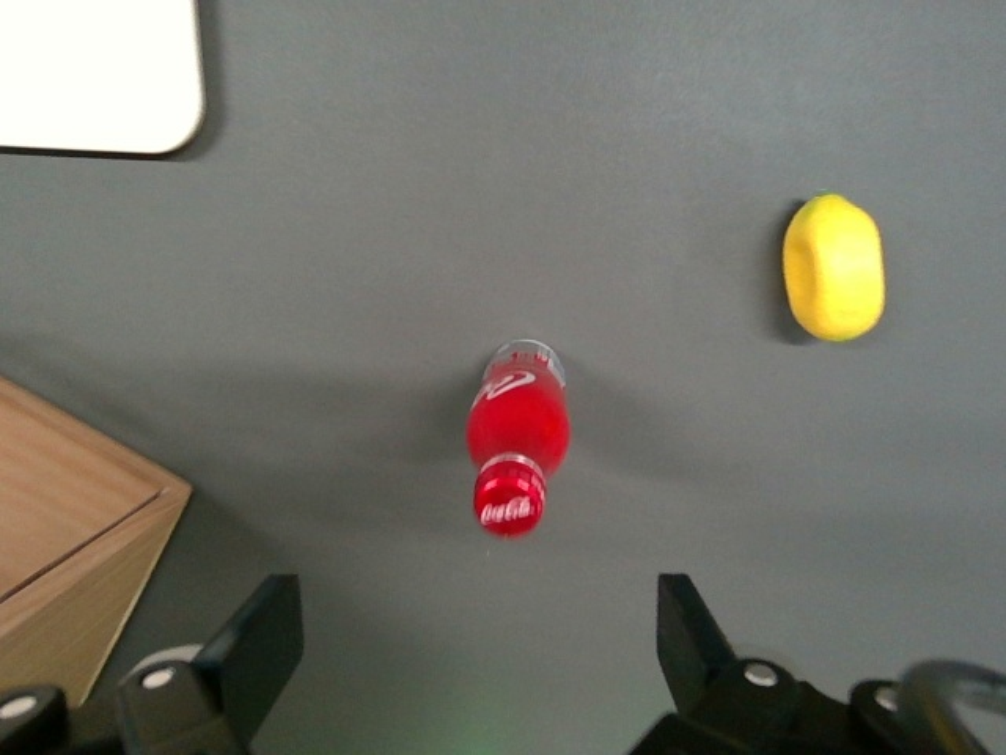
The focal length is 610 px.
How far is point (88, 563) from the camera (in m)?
0.339
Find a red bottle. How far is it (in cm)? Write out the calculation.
Pixel: (519, 420)
Endpoints: (467, 438), (568, 438)
Apparent span = 568 - 467 = 101 px
Physical span ≈ 4.8 cm
Distance from the camera = focal length × physical span / apparent span = 610 × 4.8 / 101 = 29.0 cm
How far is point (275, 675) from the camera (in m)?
0.129
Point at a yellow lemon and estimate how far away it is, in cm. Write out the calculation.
Pixel: (833, 255)
Endpoints: (833, 194), (833, 340)
Apparent span = 340 - 194 = 146 px
Physical span ≈ 8.3 cm
Distance from the camera = focal length × physical span / apparent span = 610 × 8.3 / 146 = 34.7 cm
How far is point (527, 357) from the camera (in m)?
0.354
